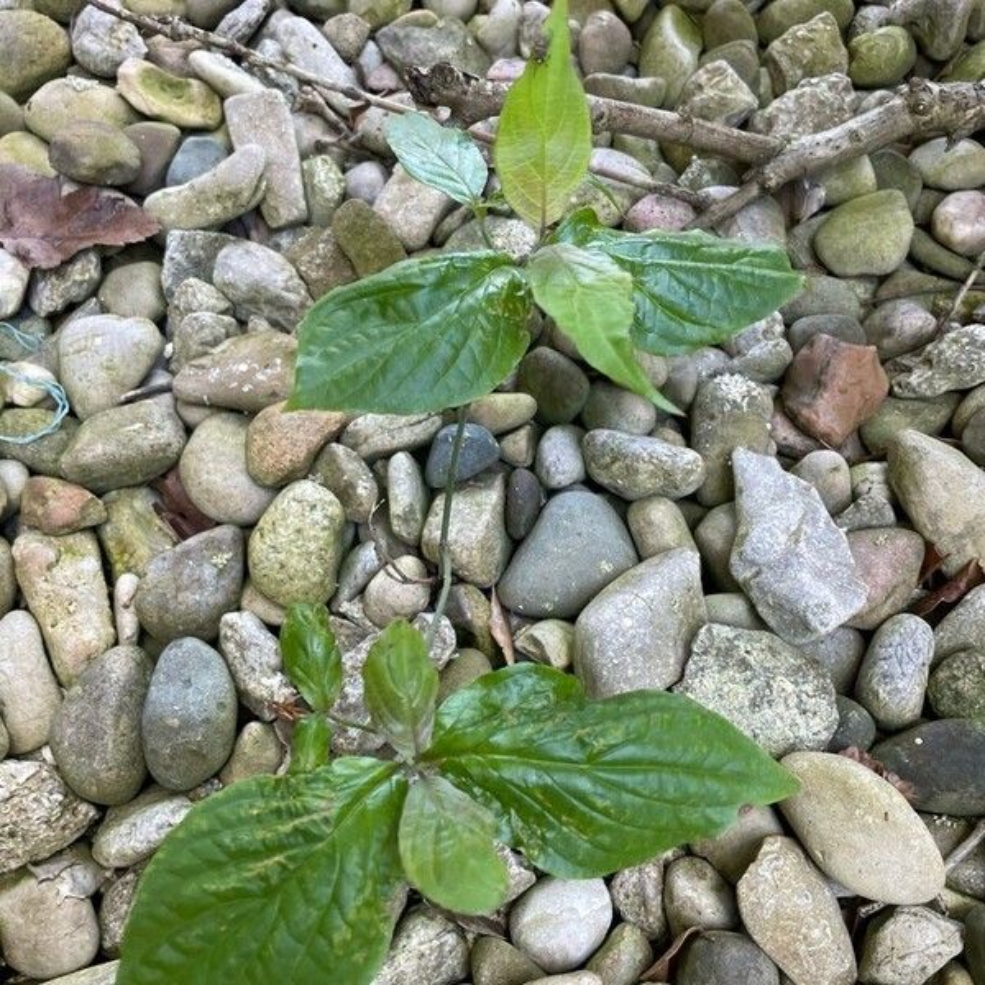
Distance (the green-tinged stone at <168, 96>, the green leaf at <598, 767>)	35.8cm
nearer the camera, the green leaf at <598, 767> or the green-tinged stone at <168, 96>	The green leaf
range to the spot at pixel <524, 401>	50.9cm
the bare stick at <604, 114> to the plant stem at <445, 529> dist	20.9cm
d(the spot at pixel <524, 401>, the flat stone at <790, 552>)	10.2cm
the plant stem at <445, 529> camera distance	42.6cm
